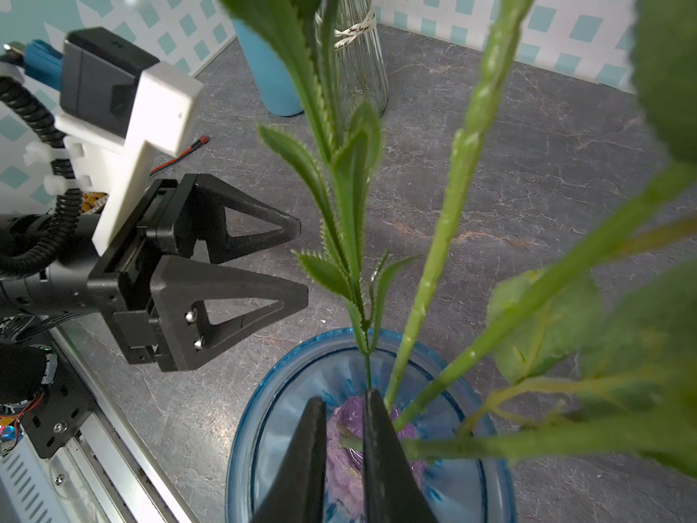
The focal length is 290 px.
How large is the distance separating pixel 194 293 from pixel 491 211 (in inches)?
14.22

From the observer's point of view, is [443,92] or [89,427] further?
[443,92]

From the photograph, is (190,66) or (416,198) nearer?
(416,198)

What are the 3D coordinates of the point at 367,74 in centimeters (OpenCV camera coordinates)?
(2.5, -23.9, 39.5)

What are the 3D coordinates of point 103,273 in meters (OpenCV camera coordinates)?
(-0.116, 0.005, 0.135)

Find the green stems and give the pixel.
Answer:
(449, 236)

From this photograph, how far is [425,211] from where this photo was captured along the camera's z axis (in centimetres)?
39.5

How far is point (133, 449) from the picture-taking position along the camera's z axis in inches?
12.94

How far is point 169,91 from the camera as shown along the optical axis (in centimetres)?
12.1

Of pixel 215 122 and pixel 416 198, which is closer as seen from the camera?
pixel 416 198

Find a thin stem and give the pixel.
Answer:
[367, 362]

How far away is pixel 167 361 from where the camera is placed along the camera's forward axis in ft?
0.526

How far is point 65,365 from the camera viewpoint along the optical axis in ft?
1.208

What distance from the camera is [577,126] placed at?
413 mm

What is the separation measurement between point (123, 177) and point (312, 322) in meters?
0.256

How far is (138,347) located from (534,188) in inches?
17.51

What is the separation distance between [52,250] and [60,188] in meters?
0.030

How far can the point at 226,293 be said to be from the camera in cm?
15.6

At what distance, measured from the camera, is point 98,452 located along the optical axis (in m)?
0.332
